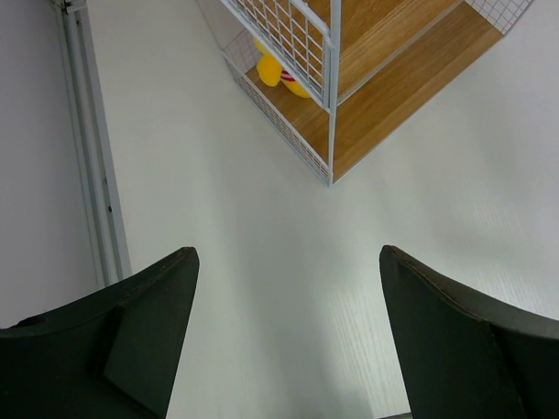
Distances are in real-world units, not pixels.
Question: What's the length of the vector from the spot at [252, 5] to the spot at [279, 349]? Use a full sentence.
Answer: The 3D distance between the spot at [252, 5] and the spot at [279, 349] comes to 373 mm.

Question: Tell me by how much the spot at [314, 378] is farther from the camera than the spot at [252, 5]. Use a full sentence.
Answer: With the spot at [252, 5] set to zero depth, the spot at [314, 378] sits at 198 mm.

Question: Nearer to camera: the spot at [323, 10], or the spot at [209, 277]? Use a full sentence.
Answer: Depth-wise, of the spot at [323, 10] and the spot at [209, 277], the nearer is the spot at [323, 10].

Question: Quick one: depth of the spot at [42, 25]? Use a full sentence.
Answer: The spot at [42, 25] sits 555 mm from the camera.

